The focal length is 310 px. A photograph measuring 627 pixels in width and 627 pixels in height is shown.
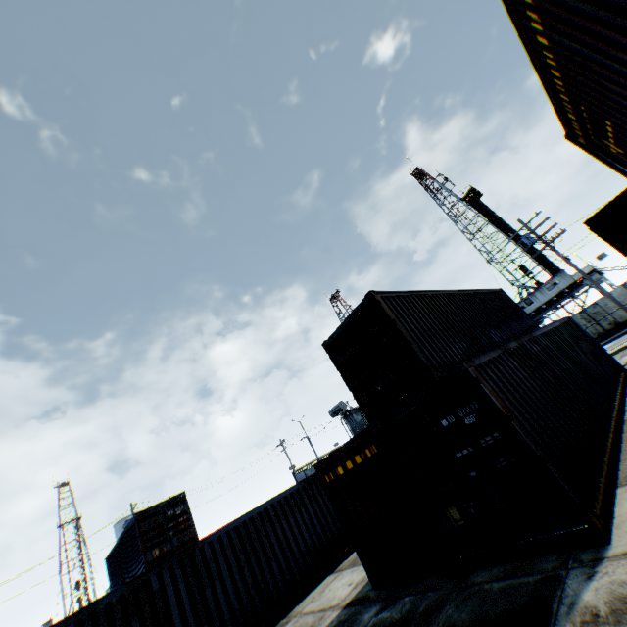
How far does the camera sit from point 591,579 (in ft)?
12.8

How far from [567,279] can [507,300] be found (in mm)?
26503

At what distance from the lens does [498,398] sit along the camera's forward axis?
5.37 m

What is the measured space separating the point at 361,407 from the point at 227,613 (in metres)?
6.85

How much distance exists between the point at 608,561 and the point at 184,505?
19027mm

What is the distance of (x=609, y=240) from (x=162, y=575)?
20.9 meters

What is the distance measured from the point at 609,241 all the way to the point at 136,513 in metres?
26.2

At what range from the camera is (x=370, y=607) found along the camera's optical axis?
664cm

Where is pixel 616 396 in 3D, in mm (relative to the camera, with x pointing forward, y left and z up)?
(9570, -9256, -2527)

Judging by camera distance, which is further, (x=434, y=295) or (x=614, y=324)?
(x=614, y=324)

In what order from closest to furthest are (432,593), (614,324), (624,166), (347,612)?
(432,593)
(624,166)
(347,612)
(614,324)

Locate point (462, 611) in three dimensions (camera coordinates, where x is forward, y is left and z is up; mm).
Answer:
(4754, -2266, -4524)

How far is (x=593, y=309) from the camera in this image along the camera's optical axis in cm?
3130

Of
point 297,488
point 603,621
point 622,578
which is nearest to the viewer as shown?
point 603,621

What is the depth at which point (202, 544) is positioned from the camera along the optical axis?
31.2 feet

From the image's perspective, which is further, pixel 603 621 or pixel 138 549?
pixel 138 549

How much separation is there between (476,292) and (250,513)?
12971 mm

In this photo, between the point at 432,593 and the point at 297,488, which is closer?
the point at 432,593

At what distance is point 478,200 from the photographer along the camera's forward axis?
158 ft

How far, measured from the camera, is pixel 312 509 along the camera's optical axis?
11938 millimetres

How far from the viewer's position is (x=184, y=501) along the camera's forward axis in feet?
58.0

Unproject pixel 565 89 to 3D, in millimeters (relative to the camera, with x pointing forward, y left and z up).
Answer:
(5023, -4042, 3587)

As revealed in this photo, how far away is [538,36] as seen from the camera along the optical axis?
406 cm
